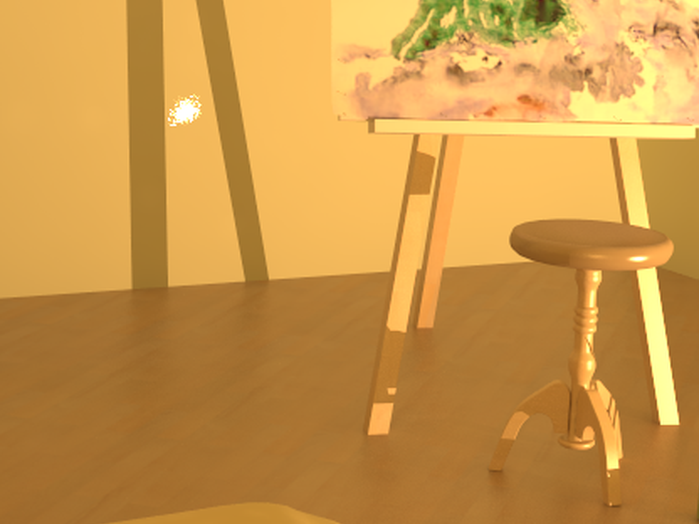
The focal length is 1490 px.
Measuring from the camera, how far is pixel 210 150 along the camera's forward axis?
16.1ft

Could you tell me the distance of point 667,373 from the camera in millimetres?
3677

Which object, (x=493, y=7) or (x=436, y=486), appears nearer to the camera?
(x=436, y=486)

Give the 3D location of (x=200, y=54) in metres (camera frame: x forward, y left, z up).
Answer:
(4.84, 0.48, 0.67)

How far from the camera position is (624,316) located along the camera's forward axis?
4.79 metres

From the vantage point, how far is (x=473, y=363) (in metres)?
4.17

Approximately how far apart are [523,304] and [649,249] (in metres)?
1.86

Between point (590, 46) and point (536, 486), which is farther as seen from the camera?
point (590, 46)

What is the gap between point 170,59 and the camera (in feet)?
15.7

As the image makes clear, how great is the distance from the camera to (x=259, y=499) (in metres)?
3.08

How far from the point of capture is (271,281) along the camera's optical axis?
16.7 feet

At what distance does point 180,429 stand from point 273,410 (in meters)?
0.27

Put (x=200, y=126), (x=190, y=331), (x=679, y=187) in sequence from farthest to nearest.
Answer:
1. (x=679, y=187)
2. (x=200, y=126)
3. (x=190, y=331)

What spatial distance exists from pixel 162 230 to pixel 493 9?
5.77 feet

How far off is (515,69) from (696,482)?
1044 millimetres

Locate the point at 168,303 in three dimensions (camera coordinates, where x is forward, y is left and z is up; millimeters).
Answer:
(4726, 568, -129)

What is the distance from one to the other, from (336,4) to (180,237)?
1677 mm

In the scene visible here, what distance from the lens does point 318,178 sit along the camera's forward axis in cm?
512

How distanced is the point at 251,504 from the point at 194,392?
1929 mm

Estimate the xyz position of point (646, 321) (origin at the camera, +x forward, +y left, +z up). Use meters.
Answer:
(3.66, -0.73, -0.15)

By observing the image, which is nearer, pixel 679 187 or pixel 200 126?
pixel 200 126

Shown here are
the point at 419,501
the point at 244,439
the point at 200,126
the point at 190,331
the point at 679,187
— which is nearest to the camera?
the point at 419,501

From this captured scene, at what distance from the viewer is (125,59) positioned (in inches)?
186
